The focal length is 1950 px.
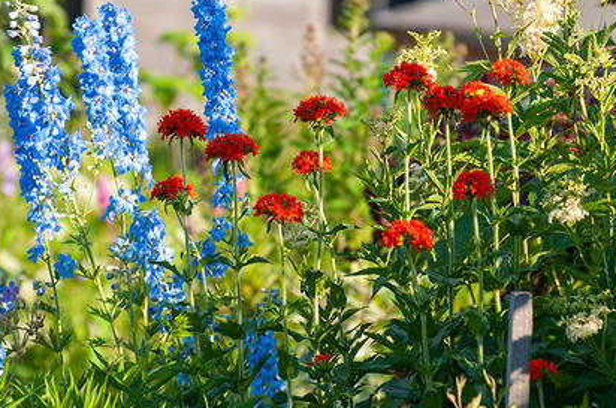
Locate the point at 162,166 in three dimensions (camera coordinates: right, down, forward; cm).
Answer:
(-125, -32, 1680)

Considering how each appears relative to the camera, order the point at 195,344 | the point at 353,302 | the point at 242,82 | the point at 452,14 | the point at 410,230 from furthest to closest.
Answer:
the point at 452,14 > the point at 242,82 > the point at 353,302 > the point at 195,344 > the point at 410,230

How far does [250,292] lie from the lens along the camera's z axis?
30.3ft

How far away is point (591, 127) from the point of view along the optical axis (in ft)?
16.2

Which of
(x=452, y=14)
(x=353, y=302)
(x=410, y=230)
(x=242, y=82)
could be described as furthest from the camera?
(x=452, y=14)

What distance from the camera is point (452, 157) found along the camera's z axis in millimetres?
5337

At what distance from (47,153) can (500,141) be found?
1.31m

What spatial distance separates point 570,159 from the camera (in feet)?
16.4

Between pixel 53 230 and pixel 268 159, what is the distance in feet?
14.0

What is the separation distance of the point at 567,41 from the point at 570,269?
25.2 inches

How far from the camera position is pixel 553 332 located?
521 centimetres

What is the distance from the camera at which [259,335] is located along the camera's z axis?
5330mm

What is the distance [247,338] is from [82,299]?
6296 millimetres

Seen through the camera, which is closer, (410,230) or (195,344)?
(410,230)

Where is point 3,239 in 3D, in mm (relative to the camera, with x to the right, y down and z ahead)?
(-1928, 227, 12410)

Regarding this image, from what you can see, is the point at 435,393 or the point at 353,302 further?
the point at 353,302

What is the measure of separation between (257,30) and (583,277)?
20.9 meters

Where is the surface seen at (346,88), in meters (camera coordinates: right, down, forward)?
(0.18, -0.56, 9.39)

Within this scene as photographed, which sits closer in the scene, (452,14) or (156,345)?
(156,345)

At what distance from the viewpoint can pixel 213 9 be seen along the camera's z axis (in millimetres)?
5645

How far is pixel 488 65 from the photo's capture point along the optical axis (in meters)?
5.43

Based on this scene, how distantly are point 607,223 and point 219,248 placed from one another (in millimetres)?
1424

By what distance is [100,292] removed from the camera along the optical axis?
5.59 meters
